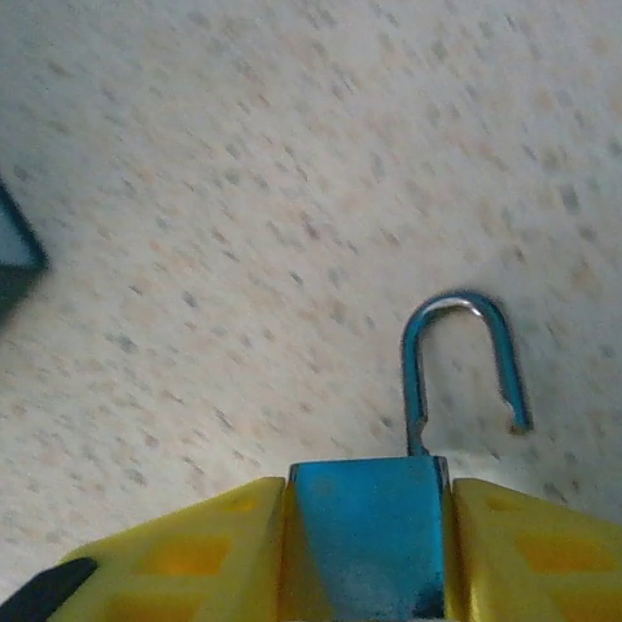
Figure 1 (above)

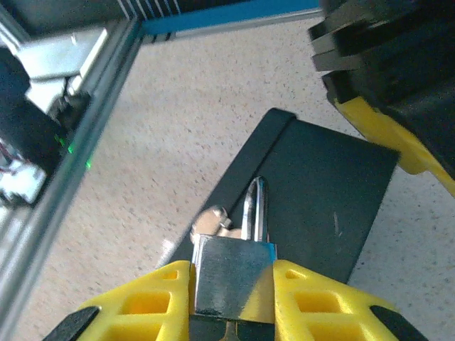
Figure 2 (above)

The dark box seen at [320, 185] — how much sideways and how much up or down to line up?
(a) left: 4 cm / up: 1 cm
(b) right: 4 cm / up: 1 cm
b
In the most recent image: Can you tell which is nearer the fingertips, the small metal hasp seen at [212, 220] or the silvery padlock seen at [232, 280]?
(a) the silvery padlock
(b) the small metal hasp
a
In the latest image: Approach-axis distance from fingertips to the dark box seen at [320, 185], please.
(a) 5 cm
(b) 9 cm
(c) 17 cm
a
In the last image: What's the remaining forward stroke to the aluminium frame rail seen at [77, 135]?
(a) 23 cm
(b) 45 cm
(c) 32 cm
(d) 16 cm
c
